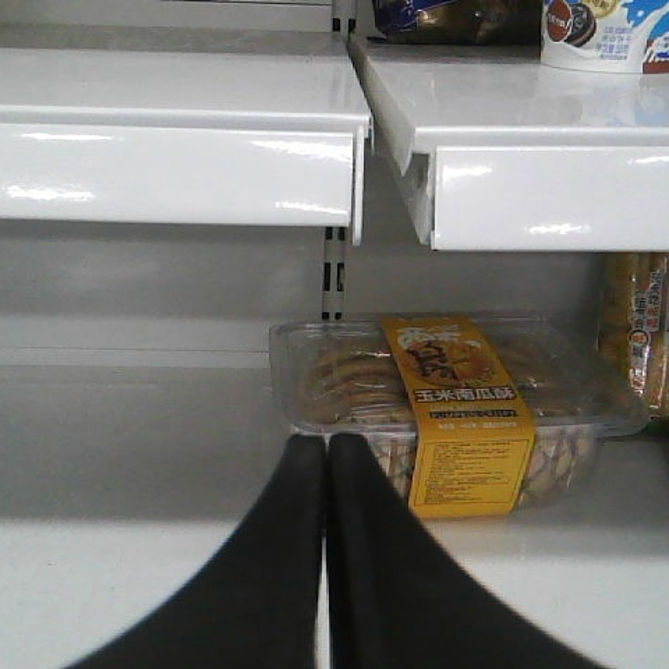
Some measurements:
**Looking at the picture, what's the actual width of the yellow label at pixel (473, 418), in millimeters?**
71 mm

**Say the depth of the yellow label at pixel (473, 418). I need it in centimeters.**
42.1 cm

